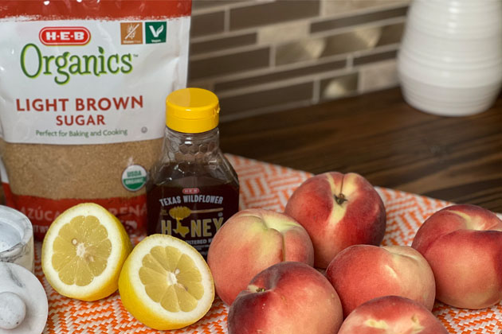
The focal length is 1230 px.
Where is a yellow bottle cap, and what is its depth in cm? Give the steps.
Location: (192, 110)
Opposite edges: (166, 110), (219, 110)
Size in the image = 219 - 166 = 53 px
Real size ≈ 3.7 cm
Depth = focal length * real size / size in the image = 1230 * 3.7 / 53 = 85.9 cm
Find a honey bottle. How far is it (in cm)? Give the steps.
Location: (191, 172)
Opposite edges: (191, 244), (193, 88)
Size in the image = sqrt((193 - 191)^2 + (244 - 88)^2) = 156 px
Real size ≈ 11.4 cm
Depth = focal length * real size / size in the image = 1230 * 11.4 / 156 = 89.9 cm
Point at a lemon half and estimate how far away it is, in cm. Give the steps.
Location: (166, 283)
Opposite edges: (133, 249), (200, 318)
Size in the image = sqrt((200 - 133)^2 + (318 - 249)^2) = 96 px
Real size ≈ 6.6 cm
Depth = focal length * real size / size in the image = 1230 * 6.6 / 96 = 84.6 cm
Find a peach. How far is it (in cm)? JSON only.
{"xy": [284, 320], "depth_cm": 78.6}
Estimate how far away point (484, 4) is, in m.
1.08
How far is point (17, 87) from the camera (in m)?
0.90
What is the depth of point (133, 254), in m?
0.85
